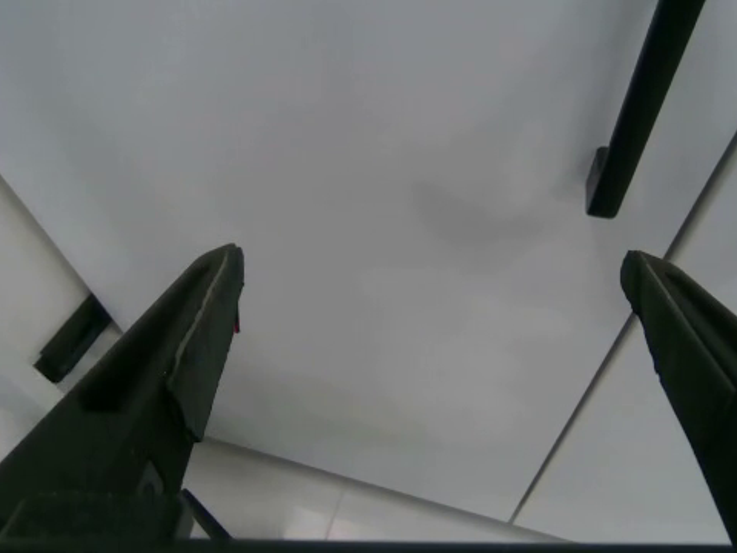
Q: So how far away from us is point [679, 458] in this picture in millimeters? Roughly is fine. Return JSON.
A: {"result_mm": 355}
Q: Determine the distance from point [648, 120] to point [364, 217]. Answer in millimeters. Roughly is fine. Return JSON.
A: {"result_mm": 142}
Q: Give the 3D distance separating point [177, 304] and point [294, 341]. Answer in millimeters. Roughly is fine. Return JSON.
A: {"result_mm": 301}
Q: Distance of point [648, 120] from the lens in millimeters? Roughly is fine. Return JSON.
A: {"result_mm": 169}
